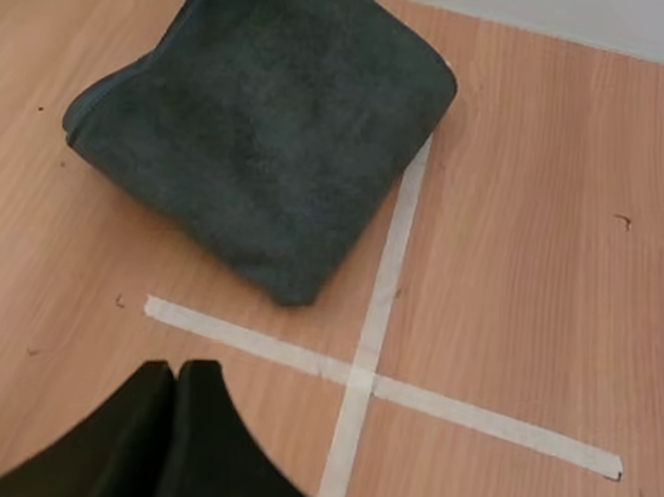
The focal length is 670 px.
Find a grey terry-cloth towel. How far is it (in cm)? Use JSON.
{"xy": [279, 106], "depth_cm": 37.1}
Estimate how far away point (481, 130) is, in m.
0.435
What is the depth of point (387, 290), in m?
0.367
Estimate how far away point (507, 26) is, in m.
0.494
